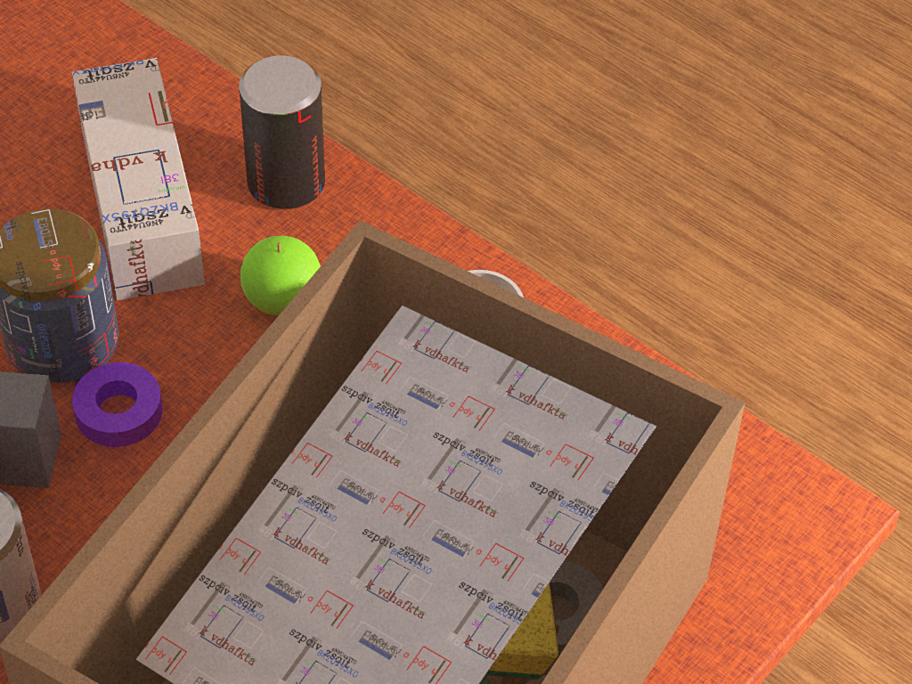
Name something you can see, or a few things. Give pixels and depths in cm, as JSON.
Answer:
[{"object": "can", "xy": [282, 132], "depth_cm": 170.3}]

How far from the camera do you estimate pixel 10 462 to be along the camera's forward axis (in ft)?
5.183

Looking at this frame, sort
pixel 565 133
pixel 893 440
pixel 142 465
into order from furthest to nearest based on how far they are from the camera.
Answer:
1. pixel 565 133
2. pixel 893 440
3. pixel 142 465

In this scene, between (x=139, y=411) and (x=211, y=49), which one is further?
(x=211, y=49)

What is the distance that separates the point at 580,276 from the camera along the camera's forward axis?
2733mm

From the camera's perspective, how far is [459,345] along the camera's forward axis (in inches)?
55.76

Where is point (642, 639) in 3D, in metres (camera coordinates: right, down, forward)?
(0.126, 0.201, 1.433)

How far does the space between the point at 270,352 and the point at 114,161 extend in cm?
37.3

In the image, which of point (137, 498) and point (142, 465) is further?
point (142, 465)

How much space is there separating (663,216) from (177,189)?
120.6 cm

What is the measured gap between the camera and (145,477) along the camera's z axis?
1.346 metres

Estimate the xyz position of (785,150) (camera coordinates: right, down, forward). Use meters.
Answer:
(0.446, -0.260, 2.878)

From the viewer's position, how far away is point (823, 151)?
9.440 feet

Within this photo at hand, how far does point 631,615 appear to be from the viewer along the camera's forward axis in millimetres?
1363

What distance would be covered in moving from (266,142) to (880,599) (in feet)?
3.520

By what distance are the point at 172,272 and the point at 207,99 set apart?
0.219 metres

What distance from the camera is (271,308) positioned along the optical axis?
1681 millimetres

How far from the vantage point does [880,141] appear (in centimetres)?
289.2
